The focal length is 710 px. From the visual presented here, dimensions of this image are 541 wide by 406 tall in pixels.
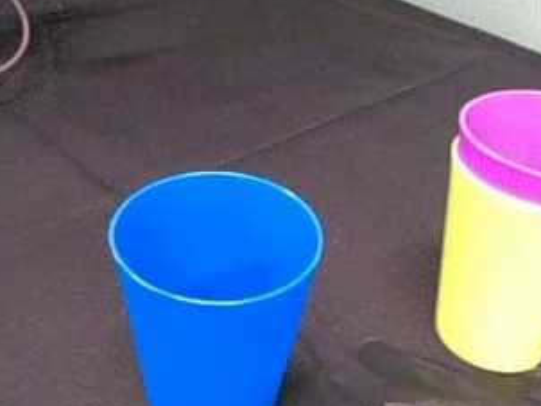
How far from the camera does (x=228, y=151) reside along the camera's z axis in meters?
0.402

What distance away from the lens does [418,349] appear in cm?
28.9

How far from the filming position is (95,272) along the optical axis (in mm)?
311

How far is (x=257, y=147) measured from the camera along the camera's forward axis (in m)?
0.408

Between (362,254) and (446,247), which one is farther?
(362,254)

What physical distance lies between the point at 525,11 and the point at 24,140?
63.9 centimetres

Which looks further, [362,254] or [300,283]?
[362,254]

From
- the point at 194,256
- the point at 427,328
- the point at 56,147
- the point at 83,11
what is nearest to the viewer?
the point at 194,256

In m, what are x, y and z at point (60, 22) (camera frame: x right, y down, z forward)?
(-0.165, -0.142, 0.541)

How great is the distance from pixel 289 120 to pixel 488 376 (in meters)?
0.208

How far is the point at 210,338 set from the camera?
0.194m

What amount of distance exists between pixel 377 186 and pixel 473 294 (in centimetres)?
12.8

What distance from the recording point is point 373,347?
0.945 feet

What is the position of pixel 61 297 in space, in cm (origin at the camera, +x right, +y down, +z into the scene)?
(-9.0, 4.1, 29.6)

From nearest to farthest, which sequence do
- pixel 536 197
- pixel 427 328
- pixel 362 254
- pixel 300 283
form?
1. pixel 300 283
2. pixel 536 197
3. pixel 427 328
4. pixel 362 254

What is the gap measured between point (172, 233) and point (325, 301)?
93mm

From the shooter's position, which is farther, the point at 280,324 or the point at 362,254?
the point at 362,254

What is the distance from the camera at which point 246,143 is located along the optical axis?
411 mm

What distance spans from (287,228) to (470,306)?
82 millimetres

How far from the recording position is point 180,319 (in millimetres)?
192

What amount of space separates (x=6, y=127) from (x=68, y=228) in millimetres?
110

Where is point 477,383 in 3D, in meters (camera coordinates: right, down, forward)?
(0.078, 0.069, 0.277)

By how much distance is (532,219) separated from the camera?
0.751 feet
